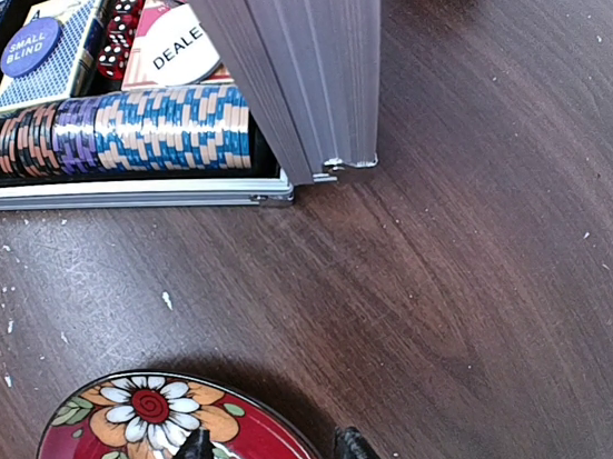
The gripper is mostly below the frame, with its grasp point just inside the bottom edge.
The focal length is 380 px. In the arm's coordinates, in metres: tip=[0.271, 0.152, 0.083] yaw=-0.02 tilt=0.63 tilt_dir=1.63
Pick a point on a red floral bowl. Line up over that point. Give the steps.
Red floral bowl: pixel (110, 440)
Where the gripper would land: (283, 396)
Gap right in the image ≈ -0.086 m
Gap up in the image ≈ -0.027 m
Image right, in the arm's axes = (cos(yaw), sin(yaw)) = (cos(-0.02), sin(-0.02)) = (1.000, -0.020)
Image up, in the arm's axes = (-sin(yaw), cos(yaw)) = (0.020, 1.000)
Move = gap right × image right + gap up × image up = -0.086 × (1.000, -0.020) + (-0.027) × (0.020, 1.000) = (-0.087, -0.025) m
Goal = tip + move = (0.271, 0.152) + (-0.087, -0.025) = (0.184, 0.127) m
Length of the move = √((-0.087)² + (-0.025)²) = 0.091 m
Lined up before moving (within 0.02 m)? 0.091 ≥ 0.02, so no
